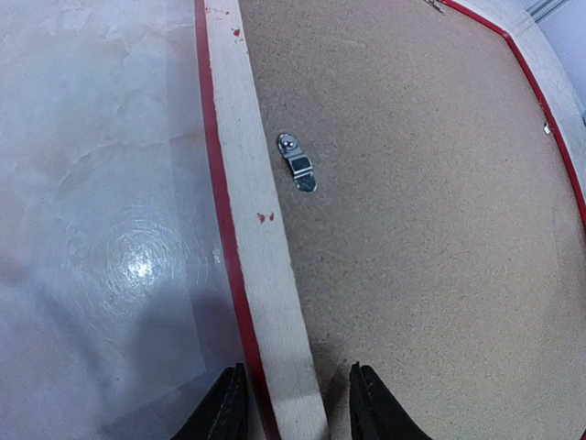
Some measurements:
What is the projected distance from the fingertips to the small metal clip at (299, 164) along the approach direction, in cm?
5.5 centimeters.
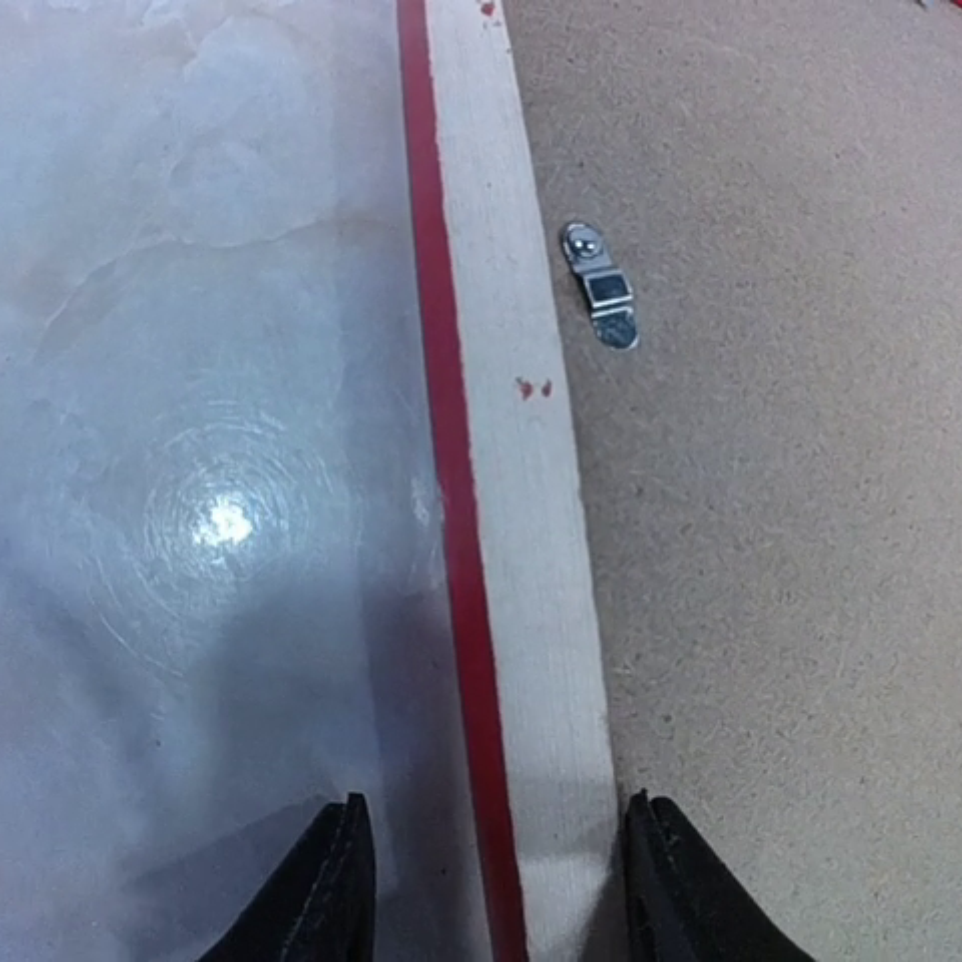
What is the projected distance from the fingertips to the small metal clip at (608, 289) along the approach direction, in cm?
5.7 centimeters.
